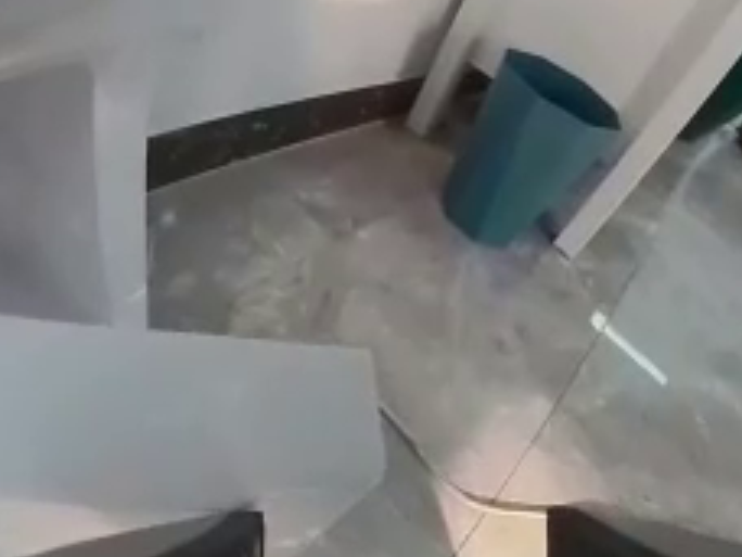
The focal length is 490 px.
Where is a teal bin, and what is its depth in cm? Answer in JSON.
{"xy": [535, 144], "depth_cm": 71.1}
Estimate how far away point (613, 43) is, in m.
0.765
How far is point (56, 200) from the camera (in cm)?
29.4
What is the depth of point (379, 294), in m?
0.700
